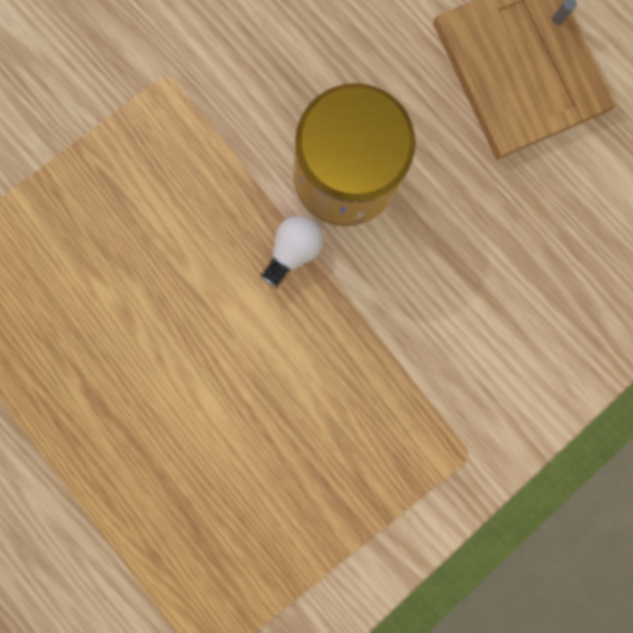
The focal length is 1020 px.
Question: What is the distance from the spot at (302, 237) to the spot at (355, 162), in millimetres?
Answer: 88

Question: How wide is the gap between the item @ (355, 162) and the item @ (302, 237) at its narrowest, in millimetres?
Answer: 5

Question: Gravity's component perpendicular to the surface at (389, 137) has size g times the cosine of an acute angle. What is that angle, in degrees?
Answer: 0

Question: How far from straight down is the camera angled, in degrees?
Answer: 4

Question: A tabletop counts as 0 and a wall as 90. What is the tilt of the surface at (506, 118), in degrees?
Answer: 0

